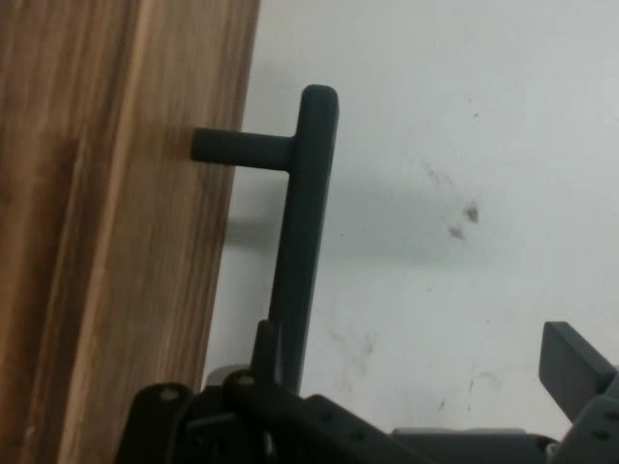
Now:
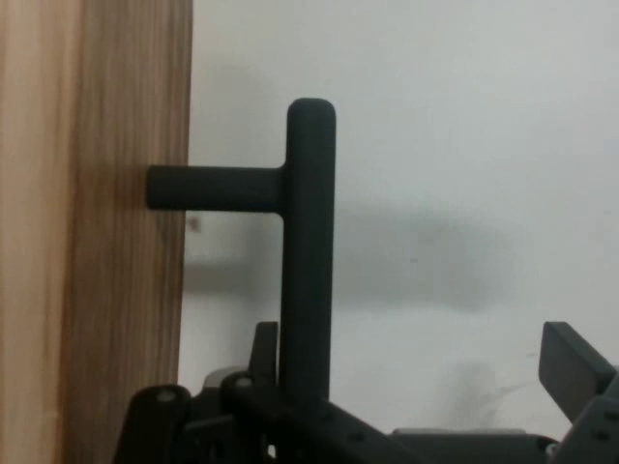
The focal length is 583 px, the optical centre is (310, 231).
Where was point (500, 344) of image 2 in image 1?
out of view
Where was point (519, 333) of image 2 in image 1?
out of view
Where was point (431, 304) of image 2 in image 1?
out of view
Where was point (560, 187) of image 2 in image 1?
out of view
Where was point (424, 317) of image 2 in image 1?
out of view
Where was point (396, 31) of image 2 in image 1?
out of view
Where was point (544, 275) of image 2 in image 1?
out of view
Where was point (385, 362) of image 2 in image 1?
out of view
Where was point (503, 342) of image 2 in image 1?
out of view
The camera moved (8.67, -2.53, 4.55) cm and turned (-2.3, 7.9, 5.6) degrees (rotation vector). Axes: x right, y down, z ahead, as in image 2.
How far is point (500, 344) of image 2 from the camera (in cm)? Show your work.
Same point in image 1: out of view, so can't triangulate
Depth by eye ≈ 24.5 cm
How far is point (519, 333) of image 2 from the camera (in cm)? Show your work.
Same point in image 1: out of view, so can't triangulate
Depth by eye ≈ 24.5 cm
